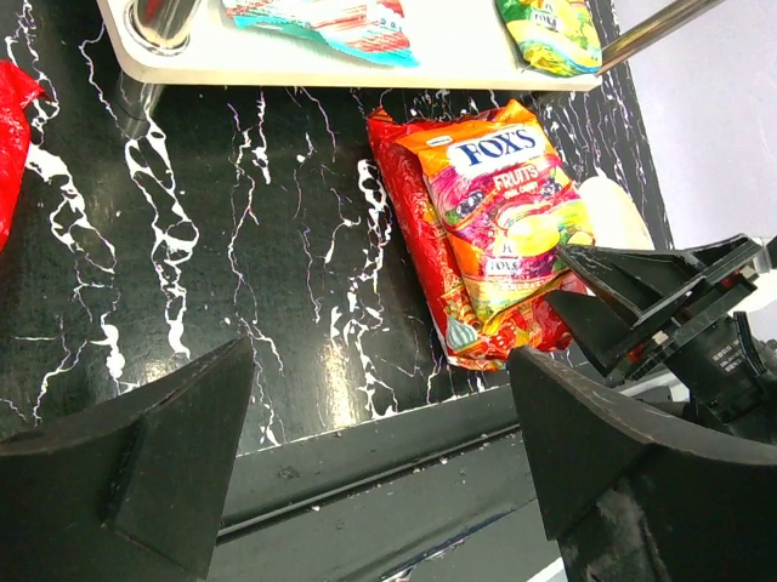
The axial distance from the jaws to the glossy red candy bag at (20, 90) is 5 inches.
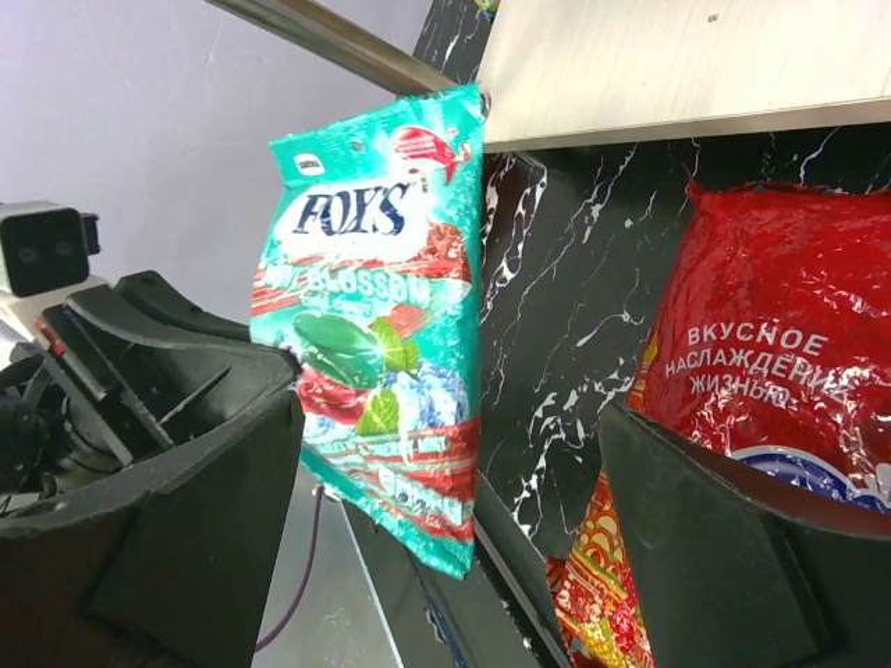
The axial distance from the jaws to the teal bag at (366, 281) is 3 inches.
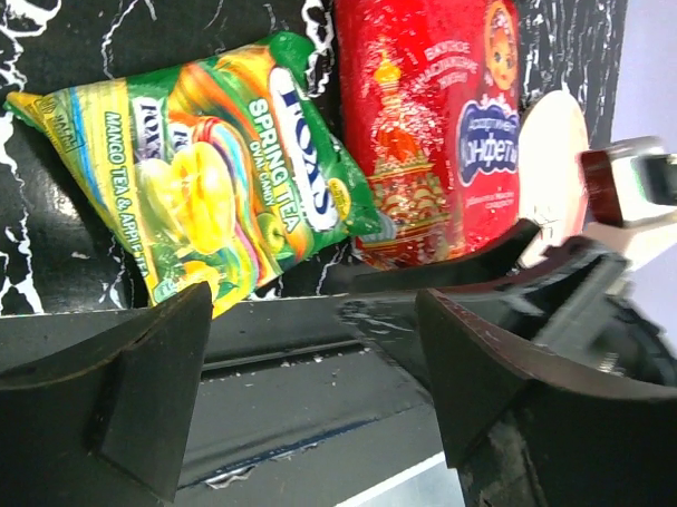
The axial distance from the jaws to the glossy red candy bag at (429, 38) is 7 inches.
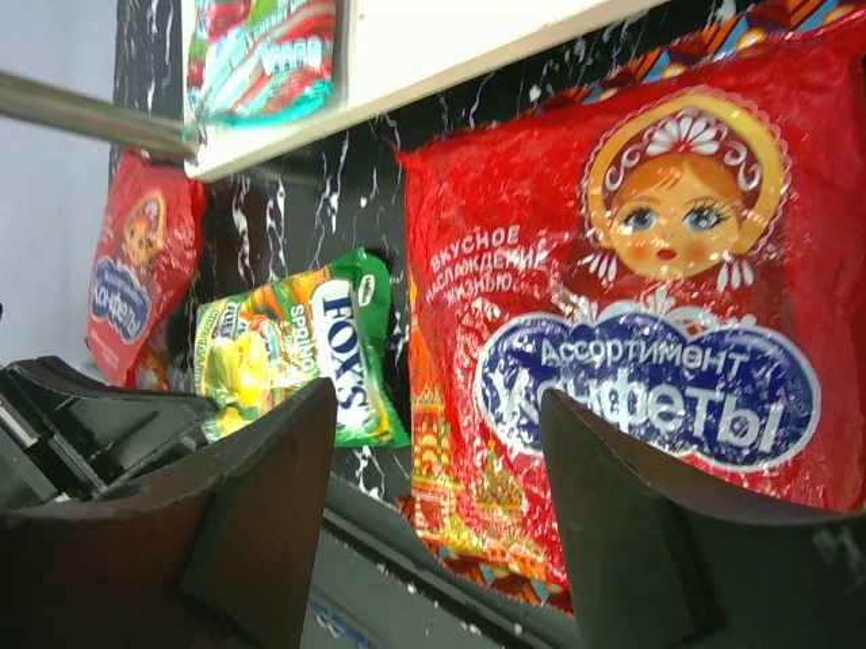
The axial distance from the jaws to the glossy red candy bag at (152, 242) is 10 inches.
